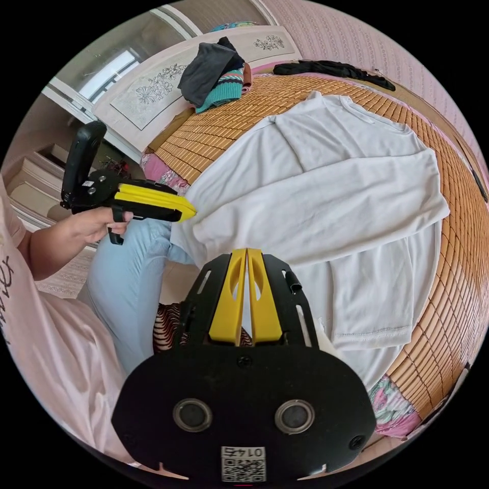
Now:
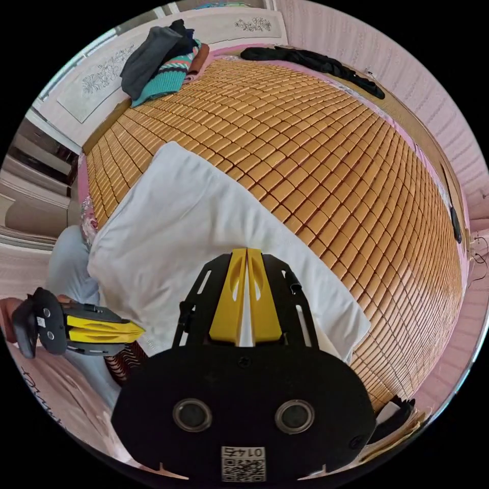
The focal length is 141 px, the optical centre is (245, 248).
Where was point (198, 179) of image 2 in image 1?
[309, 139]
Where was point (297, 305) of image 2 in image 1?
on the gripper
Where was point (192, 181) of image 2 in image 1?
[304, 141]
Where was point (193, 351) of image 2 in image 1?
on the gripper
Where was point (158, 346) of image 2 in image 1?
hidden
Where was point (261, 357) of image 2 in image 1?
on the gripper
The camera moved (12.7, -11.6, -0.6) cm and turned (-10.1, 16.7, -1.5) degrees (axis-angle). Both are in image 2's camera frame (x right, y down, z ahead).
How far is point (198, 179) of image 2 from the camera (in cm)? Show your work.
Match in image 1: (309, 139)
Lens distortion: too large to triangulate
Estimated depth ~ 18.0 cm
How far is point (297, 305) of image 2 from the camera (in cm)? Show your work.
Match in image 1: it moves with the camera, so can't triangulate
Estimated depth ~ 7.0 cm
